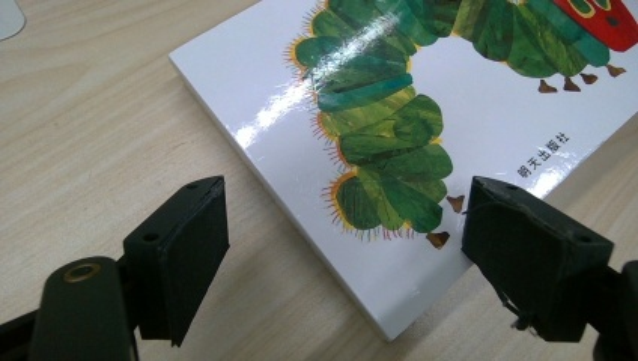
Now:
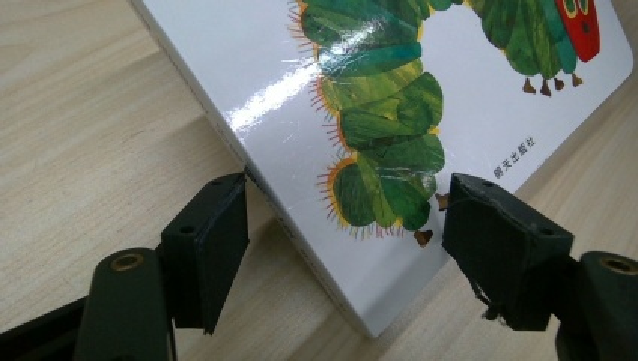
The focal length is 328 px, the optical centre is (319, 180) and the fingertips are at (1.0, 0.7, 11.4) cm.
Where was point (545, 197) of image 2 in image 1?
[598, 198]
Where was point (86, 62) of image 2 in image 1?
[134, 78]
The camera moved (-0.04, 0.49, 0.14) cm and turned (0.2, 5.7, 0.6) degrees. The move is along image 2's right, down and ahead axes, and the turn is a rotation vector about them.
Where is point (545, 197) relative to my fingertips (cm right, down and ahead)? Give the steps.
In image 1: (598, 198)
Lens distortion: too large to triangulate
Depth ~ 14.4 cm
Right of the camera ~ 10.1 cm
Down from the camera ~ 0.8 cm
Offset = (right, down, depth) - fingertips = (10.1, 0.8, 14.4) - (1.0, 0.7, 11.4) = (9.1, 0.1, 3.0) cm
If I closed now, would that point be between the fingertips? no
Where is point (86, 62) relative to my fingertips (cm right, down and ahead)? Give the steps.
In image 1: (134, 78)
Lens distortion: small
Without the rotation = (134, 78) rotated by (-0.2, -5.7, -0.6) degrees = (87, 75)
Parallax in y = 75 - 62 = 13 px
Pixels from centre = 75 - 180 = -105 px
Depth = (focal length * move down - pixels from centre * move ahead) / parallax = (328 * 0.49 - (-105) * 0.14) / 13 = (160.72 - (-14.7)) / 13 = 175.42 / 13 = 13.5 cm
Right of the camera = (x - centre x) * depth / focal length = (86 - 319) * 13.5 / 328 = -9.6 cm
Down from the camera = (y - centre y) * depth / focal length = (62 - 180) * 13.5 / 328 = -4.9 cm
Offset = (right, down, depth) - fingertips = (-9.6, -4.9, 13.5) - (1.0, 0.7, 11.4) = (-10.6, -5.6, 2.1) cm
If I closed now, would that point be between the fingertips? no
